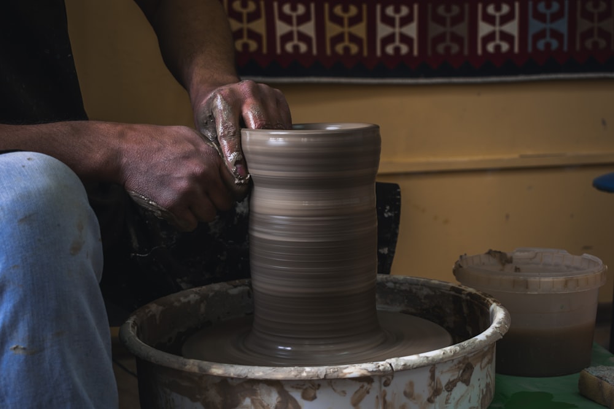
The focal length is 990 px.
1. I'd like the distance from the camera to the plastic container at (540, 306).
110.4 cm
2. So how far away from us is the clay vase at (313, 241) in this picture?
92.2 cm
3. Check: the surface at (29, 346) nearer than 51 cm to camera? (Y/N)
N
